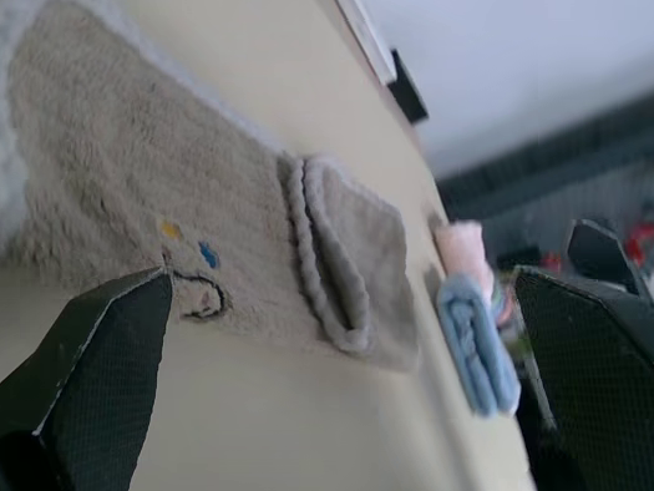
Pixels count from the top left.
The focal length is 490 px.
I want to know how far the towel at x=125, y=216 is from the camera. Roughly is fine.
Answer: 136 mm.
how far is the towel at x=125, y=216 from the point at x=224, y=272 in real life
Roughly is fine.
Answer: 48 mm.
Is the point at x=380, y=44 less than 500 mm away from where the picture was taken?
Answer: No.
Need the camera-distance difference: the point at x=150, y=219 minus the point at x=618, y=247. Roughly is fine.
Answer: -147 mm.
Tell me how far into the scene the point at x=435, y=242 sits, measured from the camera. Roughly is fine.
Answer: 728 mm.
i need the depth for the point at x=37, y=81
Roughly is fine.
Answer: 124 mm.
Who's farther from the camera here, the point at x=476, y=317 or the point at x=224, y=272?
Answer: The point at x=476, y=317.
